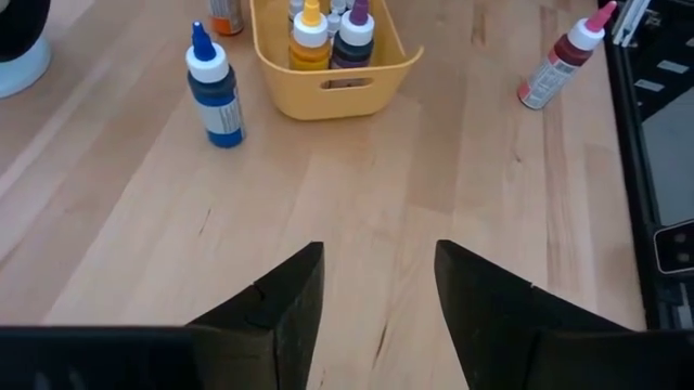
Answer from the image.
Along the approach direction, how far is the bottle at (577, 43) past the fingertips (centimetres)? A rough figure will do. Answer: 27 centimetres forward.
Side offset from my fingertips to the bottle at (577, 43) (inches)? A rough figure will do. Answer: 8 inches right to line up with the bottle at (577, 43).
